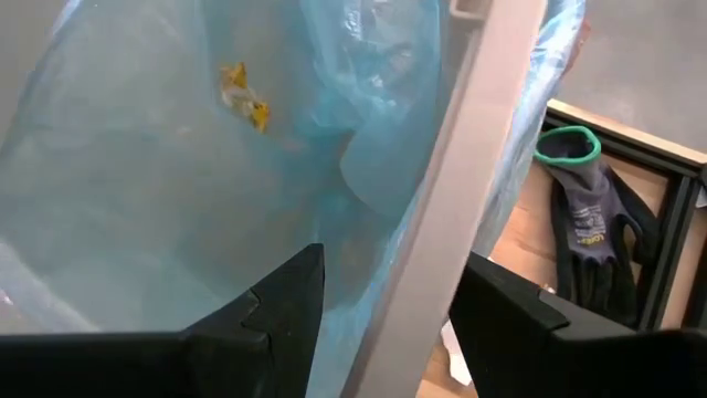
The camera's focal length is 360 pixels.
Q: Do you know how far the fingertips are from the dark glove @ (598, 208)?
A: 15.3 inches
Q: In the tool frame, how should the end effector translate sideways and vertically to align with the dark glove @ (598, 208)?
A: right 10.3 inches, down 3.6 inches
